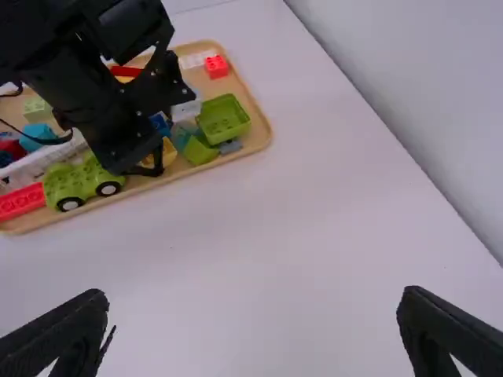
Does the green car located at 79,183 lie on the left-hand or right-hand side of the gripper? The answer is left.
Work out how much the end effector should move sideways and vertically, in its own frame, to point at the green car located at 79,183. It's 21.6 cm to the left and 8.3 cm down.
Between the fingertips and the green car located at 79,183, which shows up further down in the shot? The fingertips are further down in the shot.
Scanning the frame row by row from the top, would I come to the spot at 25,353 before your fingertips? No.
